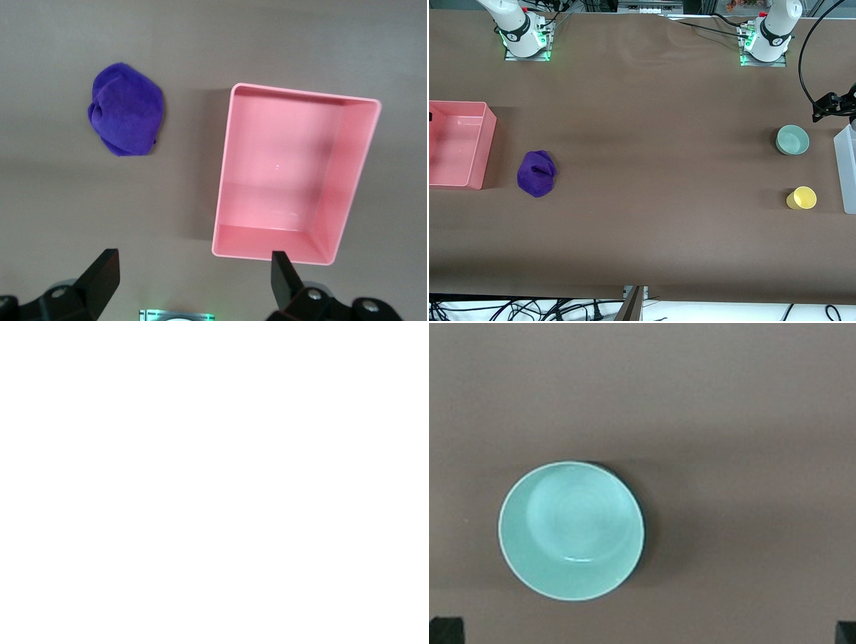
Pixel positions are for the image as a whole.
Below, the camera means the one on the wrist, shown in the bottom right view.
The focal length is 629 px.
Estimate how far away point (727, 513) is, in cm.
55.3
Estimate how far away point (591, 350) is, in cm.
52.9
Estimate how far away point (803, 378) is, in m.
0.535
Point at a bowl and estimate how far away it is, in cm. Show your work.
Pixel: (570, 532)
Endpoints: (499, 531), (644, 531)
Apparent size = 644 − 499 = 145 px
Actual size ≈ 12.0 cm
Distance = focal length × actual size / apparent size = 629 × 12.0 / 145 = 52.1 cm
